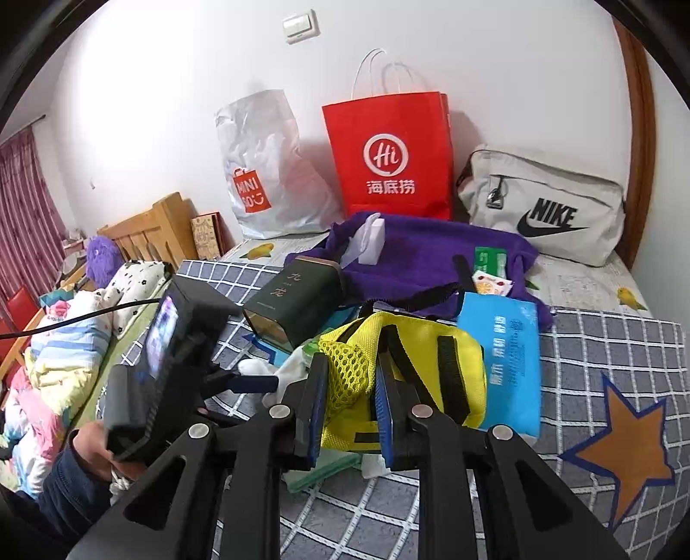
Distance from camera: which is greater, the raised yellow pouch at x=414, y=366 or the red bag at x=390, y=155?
The red bag is farther.

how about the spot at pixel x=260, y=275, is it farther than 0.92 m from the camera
nope

